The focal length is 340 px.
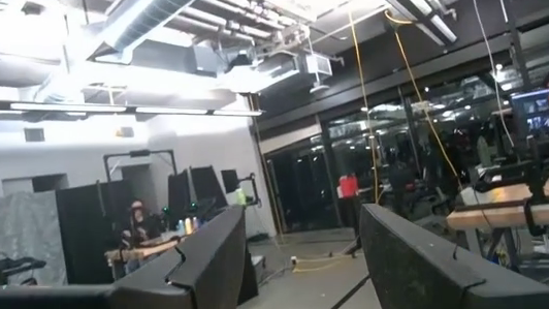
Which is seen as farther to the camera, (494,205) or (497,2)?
(497,2)

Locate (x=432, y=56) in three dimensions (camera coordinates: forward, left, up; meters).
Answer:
(4.725, -2.251, 1.391)

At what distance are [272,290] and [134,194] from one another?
7.436ft

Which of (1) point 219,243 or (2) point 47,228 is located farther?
(2) point 47,228

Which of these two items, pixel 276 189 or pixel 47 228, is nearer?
pixel 47 228

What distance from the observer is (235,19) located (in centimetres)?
399.0

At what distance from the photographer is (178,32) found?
403.3 cm

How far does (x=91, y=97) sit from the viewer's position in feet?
14.20

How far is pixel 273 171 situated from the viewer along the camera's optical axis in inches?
240.91

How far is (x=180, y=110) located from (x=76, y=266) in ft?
8.16

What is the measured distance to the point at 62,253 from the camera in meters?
4.10

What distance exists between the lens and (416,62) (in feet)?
15.89

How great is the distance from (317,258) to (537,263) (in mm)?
2787

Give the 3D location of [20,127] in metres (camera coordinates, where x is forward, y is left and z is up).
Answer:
(4.553, 3.471, 0.365)

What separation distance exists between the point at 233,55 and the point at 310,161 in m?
2.30

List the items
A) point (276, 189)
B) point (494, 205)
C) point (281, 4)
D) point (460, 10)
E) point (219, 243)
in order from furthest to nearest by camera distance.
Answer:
point (276, 189) > point (460, 10) > point (281, 4) > point (494, 205) > point (219, 243)

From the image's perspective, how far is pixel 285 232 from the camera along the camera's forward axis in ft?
19.70

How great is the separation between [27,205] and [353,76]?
484.9 cm

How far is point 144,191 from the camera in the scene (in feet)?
15.27

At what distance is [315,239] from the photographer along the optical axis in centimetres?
560.1

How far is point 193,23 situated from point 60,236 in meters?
3.08

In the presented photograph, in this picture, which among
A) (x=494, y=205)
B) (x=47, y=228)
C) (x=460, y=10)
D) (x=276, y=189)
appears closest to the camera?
(x=494, y=205)

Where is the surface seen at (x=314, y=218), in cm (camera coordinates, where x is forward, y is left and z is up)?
(570.6, -68.2, -109.8)
